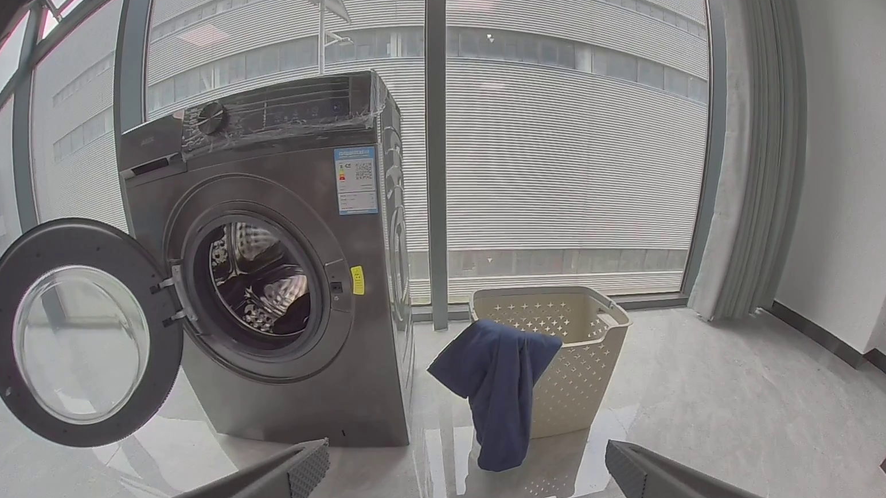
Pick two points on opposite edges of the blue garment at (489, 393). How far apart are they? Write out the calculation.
Actual size: about 22.1 cm
Edges: (432, 375), (532, 407)
Size in pixels = sqrt((532 - 432)^2 + (407 - 375)^2) = 105 px
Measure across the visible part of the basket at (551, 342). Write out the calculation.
Actual size: about 41.4 cm
Edges: (549, 286), (555, 434)
Size in pixels = sqrt((555 - 549)^2 + (434 - 286)^2) = 148 px
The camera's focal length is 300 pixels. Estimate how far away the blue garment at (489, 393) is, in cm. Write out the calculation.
Depth = focal length * actual size / size in pixels = 300 * 22.1 / 105 = 63.1 cm
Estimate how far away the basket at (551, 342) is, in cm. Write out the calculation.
Depth = focal length * actual size / size in pixels = 300 * 41.4 / 148 = 83.9 cm
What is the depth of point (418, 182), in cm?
112.3
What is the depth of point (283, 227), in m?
0.479
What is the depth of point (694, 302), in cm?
137.1
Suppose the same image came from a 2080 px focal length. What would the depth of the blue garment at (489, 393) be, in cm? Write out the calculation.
Depth = focal length * actual size / size in pixels = 2080 * 22.1 / 105 = 437.8 cm
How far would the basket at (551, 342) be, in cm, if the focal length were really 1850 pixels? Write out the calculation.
Depth = focal length * actual size / size in pixels = 1850 * 41.4 / 148 = 517.5 cm
